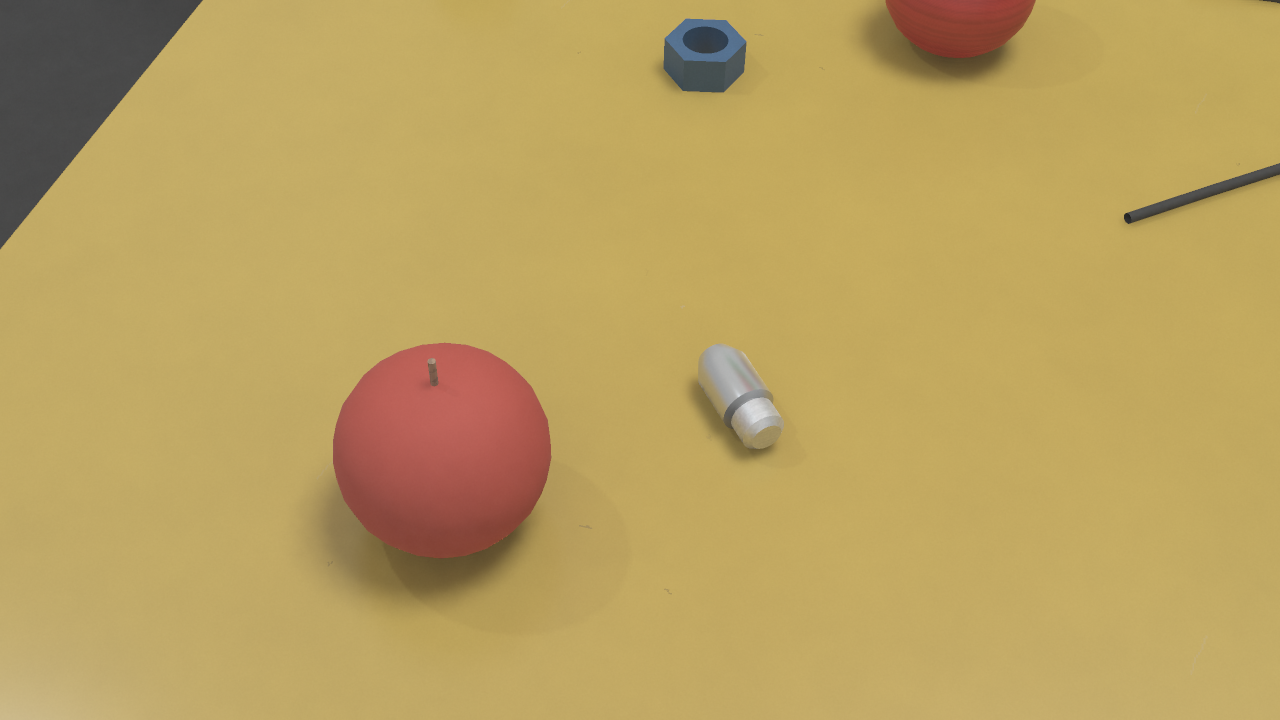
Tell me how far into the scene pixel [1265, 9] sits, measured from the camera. ~72.0 cm
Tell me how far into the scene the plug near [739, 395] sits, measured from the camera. ~52.0 cm
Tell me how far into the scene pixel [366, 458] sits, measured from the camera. ~45.4 cm
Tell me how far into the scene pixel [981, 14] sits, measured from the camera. ~64.8 cm
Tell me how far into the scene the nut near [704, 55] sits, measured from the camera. ~65.9 cm
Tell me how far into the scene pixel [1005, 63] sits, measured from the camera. ~68.7 cm
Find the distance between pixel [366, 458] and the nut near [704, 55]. ~28.6 cm
